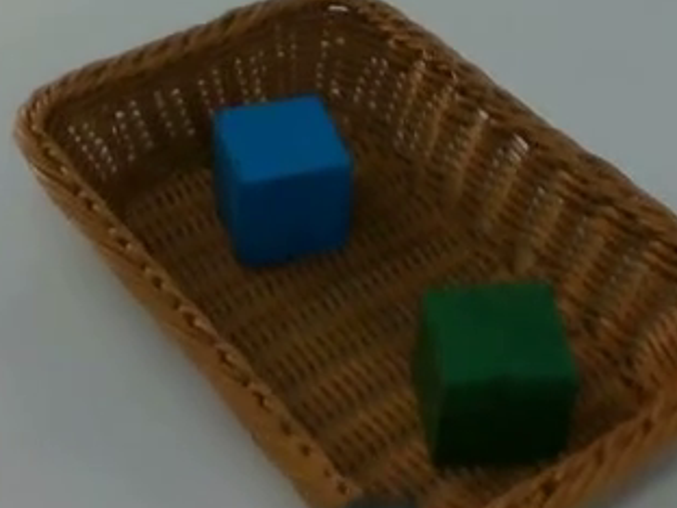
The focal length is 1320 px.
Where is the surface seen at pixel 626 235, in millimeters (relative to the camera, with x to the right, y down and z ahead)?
(116, -8, 540)

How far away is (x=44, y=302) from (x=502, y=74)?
0.911 ft

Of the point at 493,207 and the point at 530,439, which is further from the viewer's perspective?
the point at 493,207

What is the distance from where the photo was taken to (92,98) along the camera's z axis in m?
0.580

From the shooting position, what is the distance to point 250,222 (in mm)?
556

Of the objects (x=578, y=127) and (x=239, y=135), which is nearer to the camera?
(x=239, y=135)

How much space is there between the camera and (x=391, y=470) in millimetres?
504

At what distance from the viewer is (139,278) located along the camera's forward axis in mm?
498

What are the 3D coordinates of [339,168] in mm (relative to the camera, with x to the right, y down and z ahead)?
(0, -36, 551)

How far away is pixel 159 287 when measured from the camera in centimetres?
49.8

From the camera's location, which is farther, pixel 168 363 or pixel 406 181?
pixel 406 181

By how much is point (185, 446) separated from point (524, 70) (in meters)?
0.300

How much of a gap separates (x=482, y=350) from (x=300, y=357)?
93mm

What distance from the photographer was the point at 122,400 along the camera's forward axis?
533 millimetres

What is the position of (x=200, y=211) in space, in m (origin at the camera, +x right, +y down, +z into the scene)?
(-0.063, -0.019, 0.600)

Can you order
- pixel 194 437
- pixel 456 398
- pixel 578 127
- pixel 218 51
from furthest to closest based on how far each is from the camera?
pixel 578 127 > pixel 218 51 > pixel 194 437 > pixel 456 398

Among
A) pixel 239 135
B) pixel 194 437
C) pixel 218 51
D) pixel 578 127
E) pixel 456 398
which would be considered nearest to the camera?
pixel 456 398

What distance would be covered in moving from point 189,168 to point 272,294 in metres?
0.090

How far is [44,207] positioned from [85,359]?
9.7 centimetres

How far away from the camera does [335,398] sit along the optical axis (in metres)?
0.527

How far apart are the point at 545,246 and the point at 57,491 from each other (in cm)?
22.7

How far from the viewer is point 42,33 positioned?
2.321 ft

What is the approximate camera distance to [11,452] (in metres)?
0.512
